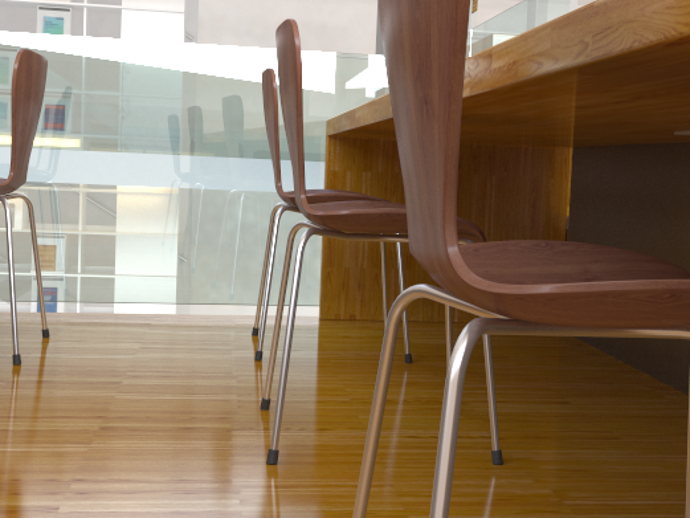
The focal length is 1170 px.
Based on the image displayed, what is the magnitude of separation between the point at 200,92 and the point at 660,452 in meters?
2.00

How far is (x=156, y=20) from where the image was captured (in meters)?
9.19

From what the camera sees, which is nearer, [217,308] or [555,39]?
[555,39]

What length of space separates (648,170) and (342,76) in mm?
1126

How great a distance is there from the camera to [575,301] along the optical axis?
75 centimetres

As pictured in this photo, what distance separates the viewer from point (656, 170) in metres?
2.77

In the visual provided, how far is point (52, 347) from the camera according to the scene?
114 inches

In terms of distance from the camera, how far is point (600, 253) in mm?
1106

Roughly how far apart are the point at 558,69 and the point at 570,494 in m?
0.87

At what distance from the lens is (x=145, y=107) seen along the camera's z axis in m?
3.51

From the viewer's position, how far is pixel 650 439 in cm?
209

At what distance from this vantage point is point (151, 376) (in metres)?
2.55

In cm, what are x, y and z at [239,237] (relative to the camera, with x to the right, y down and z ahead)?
(-32, -6, 359)

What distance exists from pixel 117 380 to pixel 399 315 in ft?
5.05

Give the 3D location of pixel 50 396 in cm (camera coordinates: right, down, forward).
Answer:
(-56, 26, 231)

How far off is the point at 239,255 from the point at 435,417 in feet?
4.89

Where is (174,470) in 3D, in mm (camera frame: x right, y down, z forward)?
(-255, 318, 1785)

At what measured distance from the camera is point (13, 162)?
8.92ft

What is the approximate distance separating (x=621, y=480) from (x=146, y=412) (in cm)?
89

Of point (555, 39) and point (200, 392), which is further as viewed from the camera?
point (200, 392)

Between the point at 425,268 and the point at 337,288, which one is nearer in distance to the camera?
the point at 425,268

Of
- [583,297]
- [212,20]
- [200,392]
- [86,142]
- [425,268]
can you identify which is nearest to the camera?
[583,297]

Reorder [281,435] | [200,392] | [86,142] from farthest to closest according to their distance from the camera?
1. [86,142]
2. [200,392]
3. [281,435]
